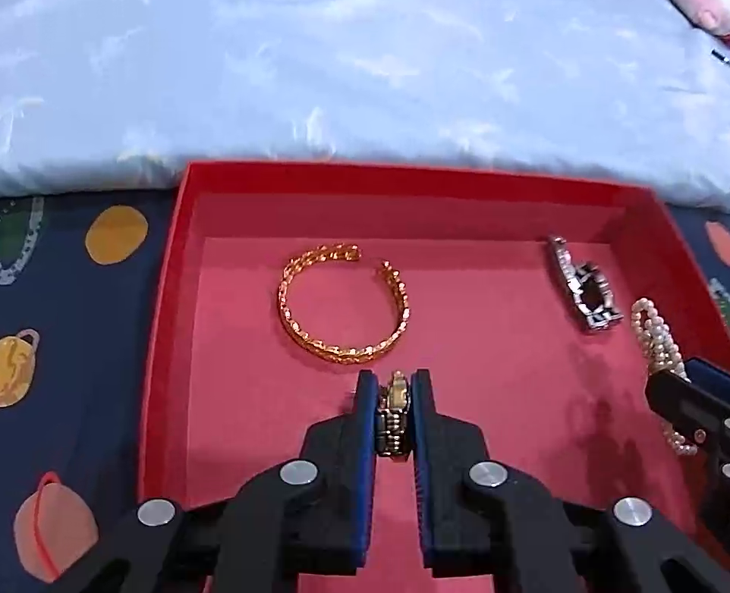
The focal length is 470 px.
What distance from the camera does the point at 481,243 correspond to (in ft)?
0.789

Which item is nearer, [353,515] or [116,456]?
[353,515]

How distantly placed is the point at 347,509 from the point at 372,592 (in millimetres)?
100

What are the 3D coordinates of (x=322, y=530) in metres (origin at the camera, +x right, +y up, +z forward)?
(-0.008, -0.040, 0.073)

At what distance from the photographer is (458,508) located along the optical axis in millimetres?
76

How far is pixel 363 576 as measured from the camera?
0.493ft

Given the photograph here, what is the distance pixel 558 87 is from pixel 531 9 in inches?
6.34

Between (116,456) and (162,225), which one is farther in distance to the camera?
(162,225)

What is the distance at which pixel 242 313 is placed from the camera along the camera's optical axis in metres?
0.200

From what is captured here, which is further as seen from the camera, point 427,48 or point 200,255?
point 427,48

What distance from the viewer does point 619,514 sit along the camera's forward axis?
0.209 feet

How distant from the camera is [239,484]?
163 millimetres

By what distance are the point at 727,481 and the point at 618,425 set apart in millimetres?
107

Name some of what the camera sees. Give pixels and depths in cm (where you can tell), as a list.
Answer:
- red box (318, 202): 20.6 cm
- gold band (395, 422)

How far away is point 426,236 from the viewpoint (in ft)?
0.766

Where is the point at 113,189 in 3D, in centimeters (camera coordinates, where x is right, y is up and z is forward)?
(-14.0, 5.6, 22.8)

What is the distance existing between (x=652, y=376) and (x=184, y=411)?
0.185 m

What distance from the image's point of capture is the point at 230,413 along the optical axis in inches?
6.97
